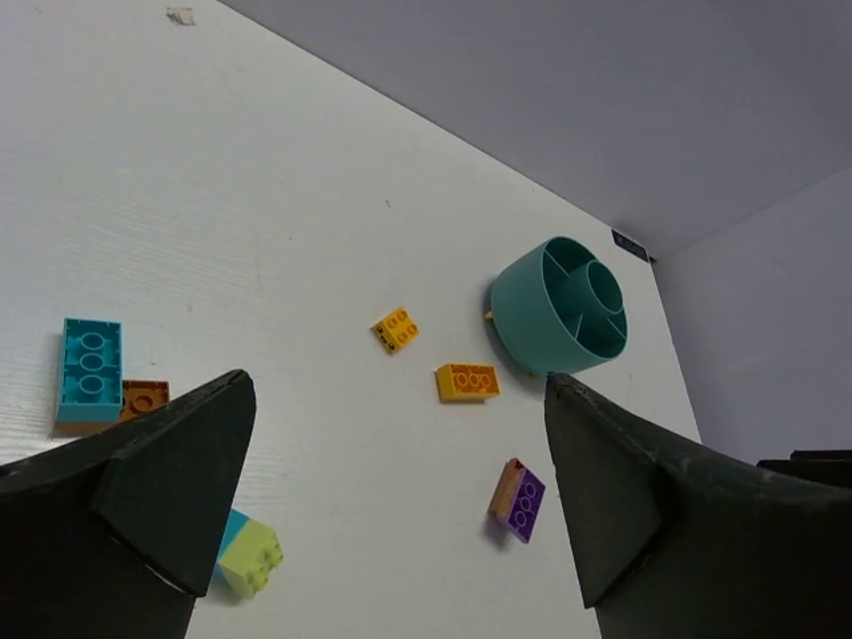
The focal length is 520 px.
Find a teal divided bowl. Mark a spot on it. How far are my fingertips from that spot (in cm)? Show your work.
Where the fingertips would meet: pixel (397, 383), depth ≈ 14.9 cm
Teal divided bowl: pixel (557, 302), depth ≈ 56.8 cm
Forward = object depth - fingertip depth = 56.8 - 14.9 = 41.9 cm
Right of the fingertips ≈ 15.9 cm
Down from the fingertips ≈ -4.0 cm
Total distance = √(forward² + right² + down²) = √(41.9² + 15.9² + (-4.0)²) = 45.0 cm
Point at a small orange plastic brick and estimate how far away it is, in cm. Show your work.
Pixel: (462, 382)
Opposite edges: (468, 364), (468, 401)
Size in the image = 401 - 364 = 37 px
Actual size ≈ 3.7 cm
Depth = focal length · actual size / size in the image = 520 · 3.7 / 37 = 52.0 cm
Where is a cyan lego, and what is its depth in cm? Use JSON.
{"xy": [89, 365], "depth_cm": 32.2}
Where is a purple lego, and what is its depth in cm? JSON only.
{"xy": [519, 522], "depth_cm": 47.6}
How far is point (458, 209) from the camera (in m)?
0.654
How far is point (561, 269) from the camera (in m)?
0.567
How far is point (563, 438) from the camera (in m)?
0.129
